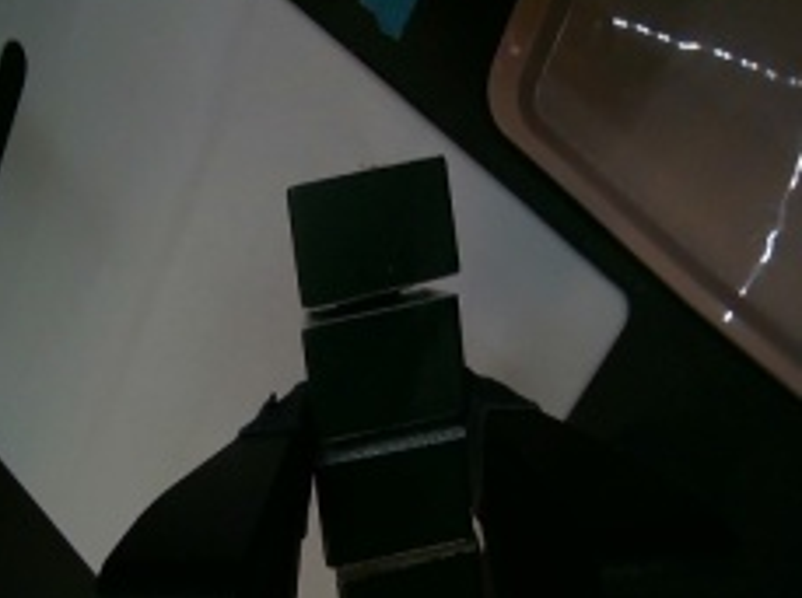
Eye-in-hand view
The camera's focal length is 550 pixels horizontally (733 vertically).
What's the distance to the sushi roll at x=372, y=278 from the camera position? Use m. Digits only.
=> 0.120
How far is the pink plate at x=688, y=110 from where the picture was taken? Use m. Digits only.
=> 0.222
